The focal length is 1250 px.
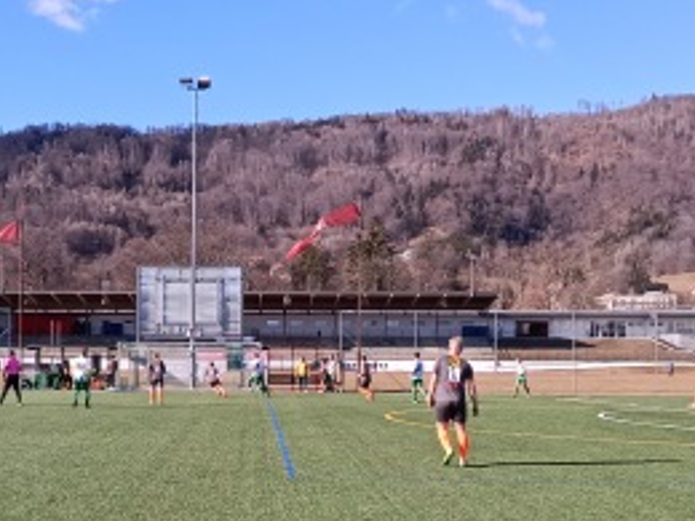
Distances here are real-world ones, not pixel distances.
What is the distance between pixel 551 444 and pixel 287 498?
384 inches

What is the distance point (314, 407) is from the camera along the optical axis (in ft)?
121

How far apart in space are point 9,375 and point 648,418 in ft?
58.6

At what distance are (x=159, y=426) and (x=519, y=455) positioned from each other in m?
9.35

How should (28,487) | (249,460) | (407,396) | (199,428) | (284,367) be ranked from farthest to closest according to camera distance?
(284,367), (407,396), (199,428), (249,460), (28,487)

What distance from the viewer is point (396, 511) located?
1195 centimetres

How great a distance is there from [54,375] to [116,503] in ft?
138

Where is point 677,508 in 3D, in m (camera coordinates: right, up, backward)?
(3.25, -2.48, -12.63)

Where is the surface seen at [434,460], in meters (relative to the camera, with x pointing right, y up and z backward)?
(1.24, -2.89, -18.01)

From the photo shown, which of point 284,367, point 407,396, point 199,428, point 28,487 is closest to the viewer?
point 28,487

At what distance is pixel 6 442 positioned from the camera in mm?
20342

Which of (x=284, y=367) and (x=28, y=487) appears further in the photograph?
(x=284, y=367)

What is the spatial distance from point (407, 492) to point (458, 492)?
1.83 feet

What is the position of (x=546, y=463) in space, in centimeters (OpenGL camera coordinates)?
(279, -288, -1783)

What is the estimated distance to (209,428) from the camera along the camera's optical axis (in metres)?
25.1

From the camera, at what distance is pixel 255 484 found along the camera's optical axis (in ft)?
46.5

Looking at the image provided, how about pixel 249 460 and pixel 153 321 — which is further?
pixel 153 321

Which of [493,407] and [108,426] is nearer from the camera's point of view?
[108,426]

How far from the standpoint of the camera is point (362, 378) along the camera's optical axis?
162ft

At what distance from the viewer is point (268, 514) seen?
11500 mm

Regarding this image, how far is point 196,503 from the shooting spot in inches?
484

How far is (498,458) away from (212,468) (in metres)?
4.67

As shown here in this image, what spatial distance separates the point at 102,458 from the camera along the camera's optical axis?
1746 cm
